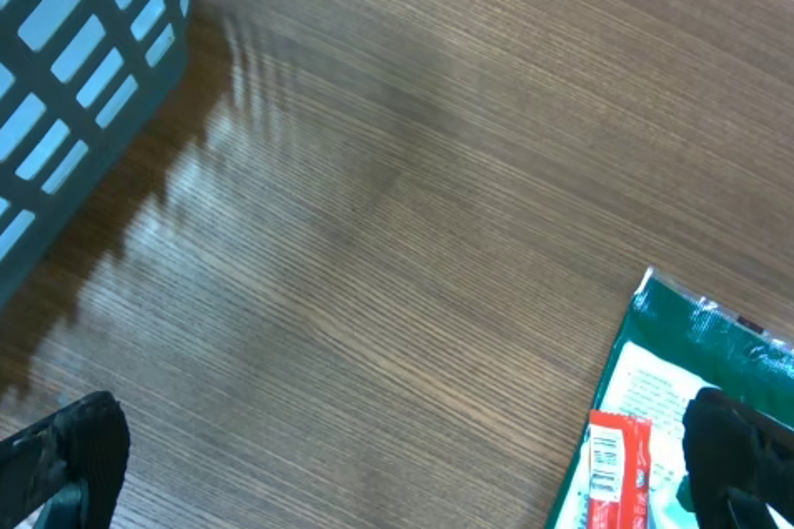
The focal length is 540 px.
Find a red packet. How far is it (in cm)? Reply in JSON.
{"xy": [620, 461], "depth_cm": 27.3}
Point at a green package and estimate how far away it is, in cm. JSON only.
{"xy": [686, 346], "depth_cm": 29.3}
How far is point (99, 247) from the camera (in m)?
0.28
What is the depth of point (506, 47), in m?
0.34
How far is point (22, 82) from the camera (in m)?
0.18
